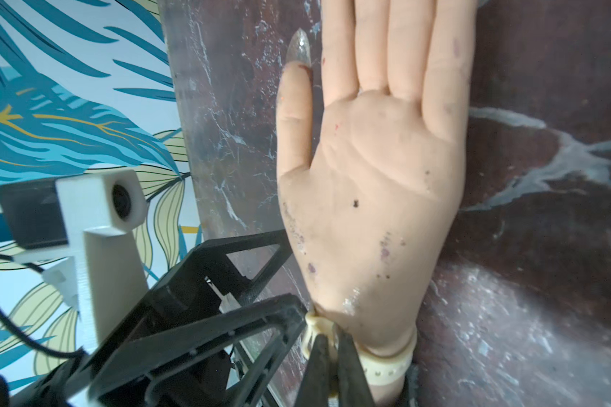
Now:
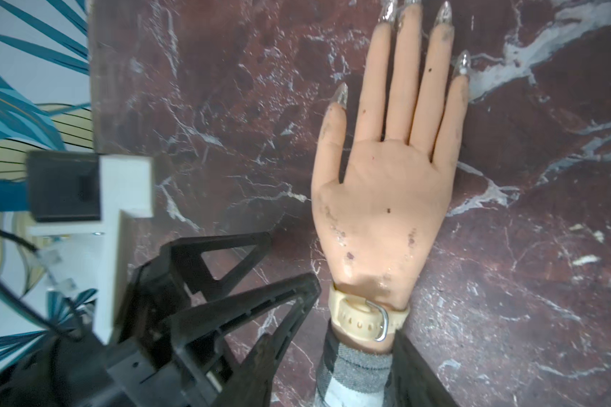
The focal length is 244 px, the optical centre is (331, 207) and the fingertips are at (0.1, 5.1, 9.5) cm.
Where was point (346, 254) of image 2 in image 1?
[307, 266]
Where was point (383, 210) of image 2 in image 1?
[348, 204]
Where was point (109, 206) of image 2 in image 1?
[73, 229]
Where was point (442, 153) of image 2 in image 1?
[432, 94]
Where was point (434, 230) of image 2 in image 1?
[432, 235]
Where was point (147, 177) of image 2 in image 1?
[105, 194]
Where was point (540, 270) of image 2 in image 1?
out of view
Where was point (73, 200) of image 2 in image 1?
[44, 226]
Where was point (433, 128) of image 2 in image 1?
[415, 54]
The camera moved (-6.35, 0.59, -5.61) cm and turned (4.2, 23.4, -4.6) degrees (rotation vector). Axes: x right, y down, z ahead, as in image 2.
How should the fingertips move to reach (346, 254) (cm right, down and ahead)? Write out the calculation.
Same point in image 1: (307, 266)
Lens distortion: small
Corrected for the turn = (307, 266) rotated by (-4.2, -23.4, 4.6) degrees = (187, 289)
Parallax in x = 187 - 346 = -159 px
Pixels from centre = 187 - 331 = -144 px
Depth = (focal length * move right - pixels from centre * move ahead) / parallax = (244 * (-6.35) - (-144) * (-5.61)) / (-159) = (-1549.4 - 807.84) / (-159) = -2357.24 / (-159) = 14.8 cm
Right of the camera: about 0.9 cm
Down from the camera: about 2.7 cm
Offset = (right, down, depth) - fingertips = (0.9, 2.7, 14.8) - (0.1, 5.1, 9.5) = (0.8, -2.4, 5.3) cm
Between the fingers? no
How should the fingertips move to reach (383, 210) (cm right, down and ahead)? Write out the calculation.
Same point in image 1: (348, 204)
Lens distortion: small
Corrected for the turn = (348, 204) rotated by (-4.2, -23.4, 4.6) degrees = (244, 220)
Parallax in x = 244 - 383 = -139 px
Pixels from centre = 244 - 331 = -87 px
Depth = (focal length * move right - pixels from centre * move ahead) / parallax = (244 * (-6.35) - (-87) * (-5.61)) / (-139) = (-1549.4 - 488.07) / (-139) = -2037.47 / (-139) = 14.7 cm
Right of the camera = (x - centre x) * depth / focal length = (383 - 331) * 14.7 / 244 = 3.1 cm
Down from the camera = (y - centre y) * depth / focal length = (210 - 207) * 14.7 / 244 = 0.2 cm
Offset = (right, down, depth) - fingertips = (3.1, 0.2, 14.7) - (0.1, 5.1, 9.5) = (3.0, -4.9, 5.2) cm
Between the fingers? no
